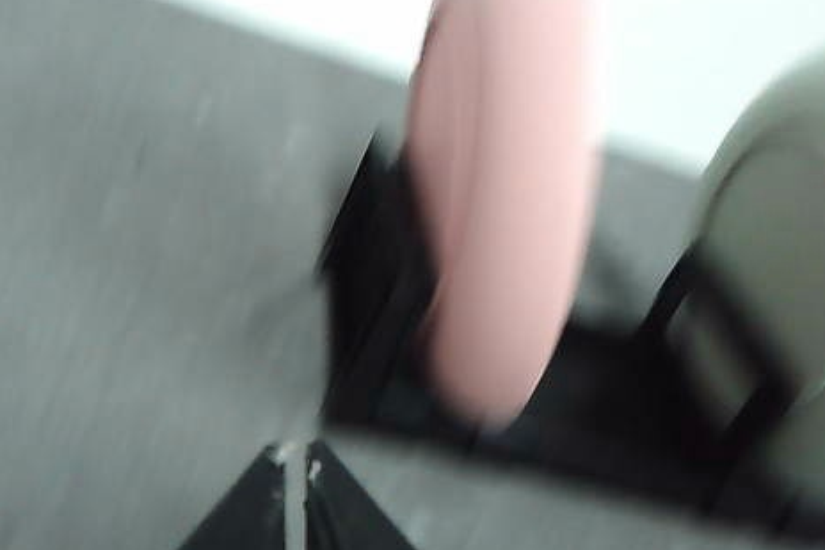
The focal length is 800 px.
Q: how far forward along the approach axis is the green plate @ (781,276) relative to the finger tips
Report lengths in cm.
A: 23.3 centimetres
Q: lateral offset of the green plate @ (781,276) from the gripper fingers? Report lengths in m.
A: 0.215 metres to the right
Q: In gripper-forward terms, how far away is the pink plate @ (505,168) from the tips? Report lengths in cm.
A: 14.6 centimetres
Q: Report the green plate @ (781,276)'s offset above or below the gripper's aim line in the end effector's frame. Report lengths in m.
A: 0.056 metres down
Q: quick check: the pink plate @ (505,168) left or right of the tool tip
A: Right
